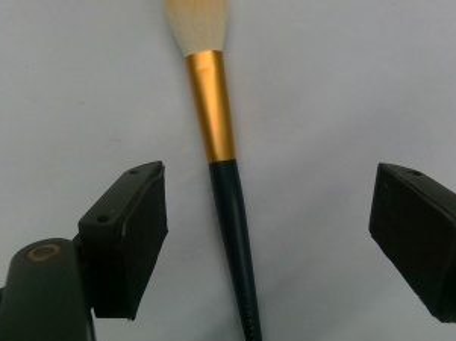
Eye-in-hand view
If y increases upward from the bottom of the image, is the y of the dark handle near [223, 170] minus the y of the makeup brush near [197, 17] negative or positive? negative
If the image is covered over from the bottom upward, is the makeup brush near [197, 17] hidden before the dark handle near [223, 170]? no
